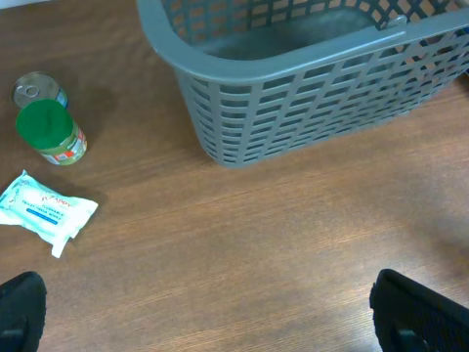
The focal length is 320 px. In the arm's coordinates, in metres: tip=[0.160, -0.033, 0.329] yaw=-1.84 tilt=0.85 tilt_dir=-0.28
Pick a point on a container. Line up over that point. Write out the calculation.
Container: pixel (48, 128)
Going straight down, the gripper lands at: (214, 304)
Gap right in the image ≈ -0.223 m
Gap up in the image ≈ 0.210 m
Image right, in the arm's axes = (cos(yaw), sin(yaw)) = (cos(-1.84), sin(-1.84)) = (-0.266, -0.964)
Image up, in the arm's axes = (-sin(yaw), cos(yaw)) = (0.964, -0.266)
Move = gap right × image right + gap up × image up = -0.223 × (-0.266, -0.964) + 0.210 × (0.964, -0.266) = (0.262, 0.159) m
New position = tip + move = (0.160, -0.033) + (0.262, 0.159) = (0.422, 0.126) m
Length of the move = √(0.262² + 0.159²) = 0.306 m
Lined up before the move (within 0.02 m)? 0.306 ≥ 0.02, so no
